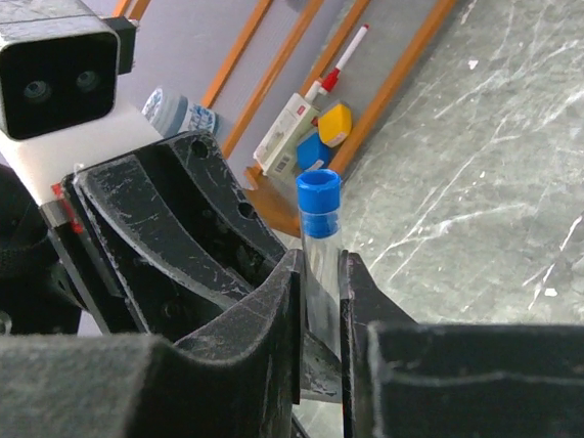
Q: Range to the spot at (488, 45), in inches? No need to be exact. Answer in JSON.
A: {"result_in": 17}
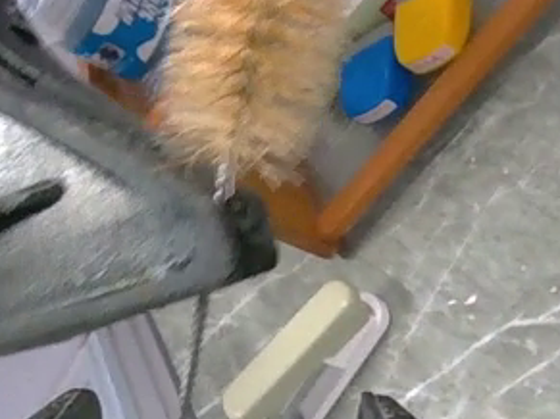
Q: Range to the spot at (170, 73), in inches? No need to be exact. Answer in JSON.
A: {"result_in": 5}
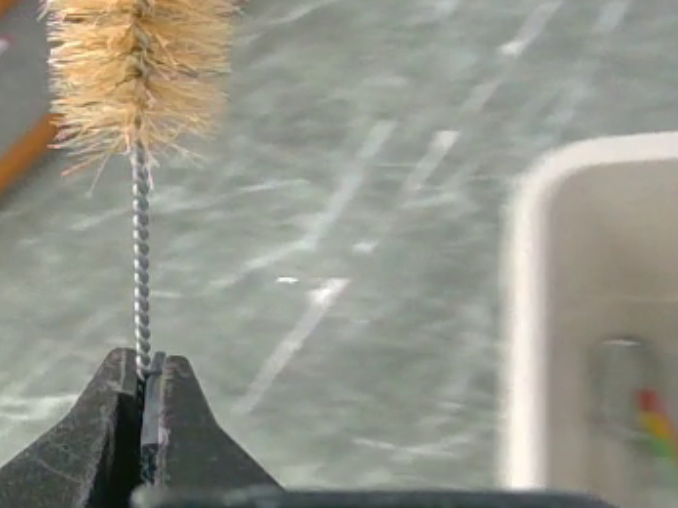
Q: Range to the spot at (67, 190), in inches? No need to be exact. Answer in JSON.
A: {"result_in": 24}
